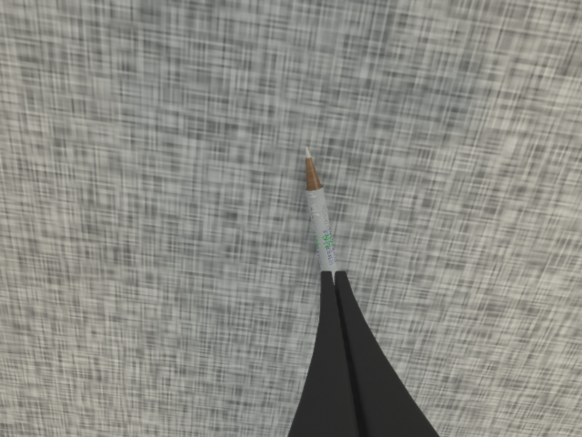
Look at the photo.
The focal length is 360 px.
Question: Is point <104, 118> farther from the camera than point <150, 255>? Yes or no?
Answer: no

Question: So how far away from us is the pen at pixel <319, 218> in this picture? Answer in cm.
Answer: 14.5cm

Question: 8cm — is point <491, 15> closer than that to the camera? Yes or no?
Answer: no

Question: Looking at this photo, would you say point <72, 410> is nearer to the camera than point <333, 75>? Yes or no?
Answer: no

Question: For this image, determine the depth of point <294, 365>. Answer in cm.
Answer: 18.2cm

